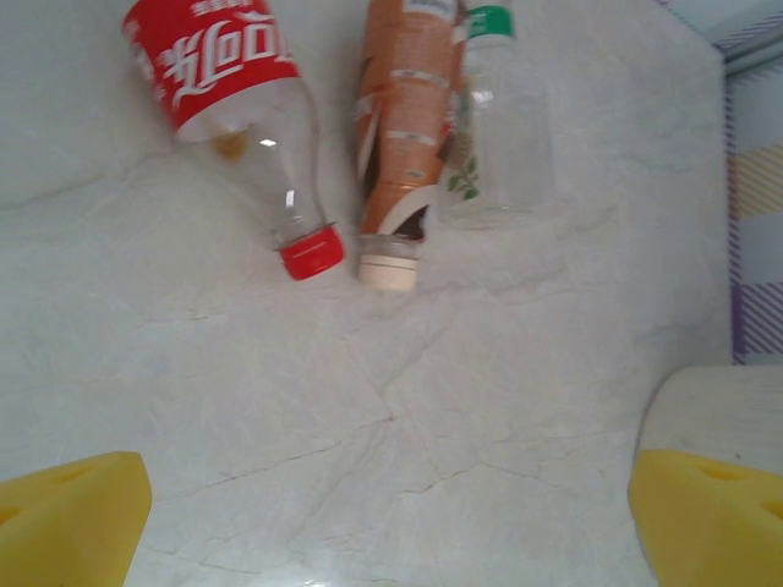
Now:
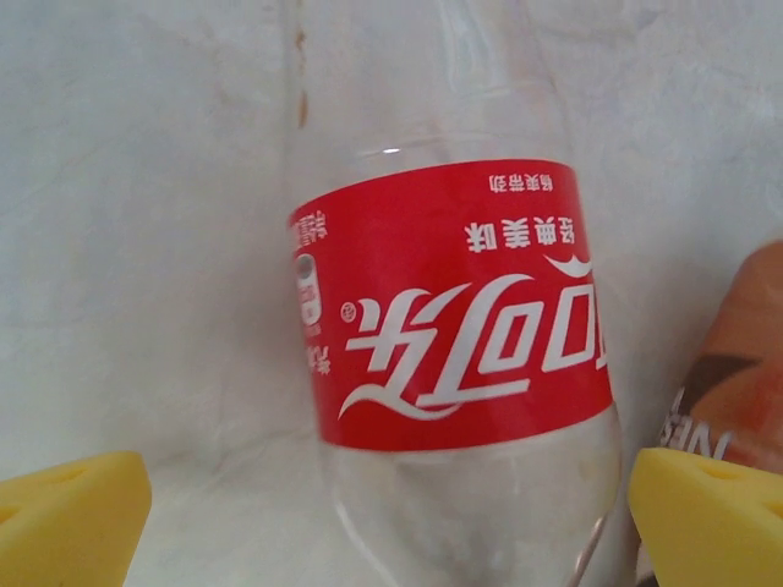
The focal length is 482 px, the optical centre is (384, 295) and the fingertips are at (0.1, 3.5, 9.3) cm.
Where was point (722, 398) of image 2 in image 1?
[366, 80]
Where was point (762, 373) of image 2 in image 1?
[376, 60]
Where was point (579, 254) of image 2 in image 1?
[258, 10]
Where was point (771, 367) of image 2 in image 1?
[378, 56]
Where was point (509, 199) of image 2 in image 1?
out of view
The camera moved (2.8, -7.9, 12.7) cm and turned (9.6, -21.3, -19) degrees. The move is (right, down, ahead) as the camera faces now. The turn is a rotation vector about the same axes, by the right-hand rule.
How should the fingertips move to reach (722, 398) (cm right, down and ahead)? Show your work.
In image 1: (366, 80)
Lens distortion: small
Without the rotation = (366, 80) rotated by (-9.6, 21.3, 19) degrees = (606, 193)
Disparity in y = 193 - 398 = -205 px
Pixels from centre = 193 - 295 = -102 px
Depth = (focal length * move down - pixels from centre * move ahead) / disparity = (482 * (-7.9) - (-102) * 12.7) / (-205) = (-3807.8 - (-1295.4)) / (-205) = -2512.4 / (-205) = 12.3 cm
Right of the camera = (x - centre x) * depth / focal length = (722 - 384) * 12.3 / 482 = 8.6 cm
Down from the camera = (y - centre y) * depth / focal length = (398 - 295) * 12.3 / 482 = 2.6 cm
Offset = (right, down, depth) - fingertips = (8.6, 2.6, 12.3) - (0.1, 3.5, 9.3) = (8.5, -0.9, 3.0) cm
Between the fingers? no
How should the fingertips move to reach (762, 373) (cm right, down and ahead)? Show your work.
In image 1: (376, 60)
Lens distortion: small
Without the rotation = (376, 60) rotated by (-9.6, 21.3, 19) degrees = (623, 177)
Disparity in y = 177 - 373 = -196 px
Pixels from centre = 177 - 295 = -118 px
Depth = (focal length * move down - pixels from centre * move ahead) / disparity = (482 * (-7.9) - (-118) * 12.7) / (-196) = (-3807.8 - (-1498.6)) / (-196) = -2309.2 / (-196) = 11.8 cm
Right of the camera ≈ 9.4 cm
Down from the camera ≈ 2.0 cm
Offset = (right, down, depth) - fingertips = (9.4, 2.0, 11.8) - (0.1, 3.5, 9.3) = (9.3, -1.5, 2.5) cm
Between the fingers? no
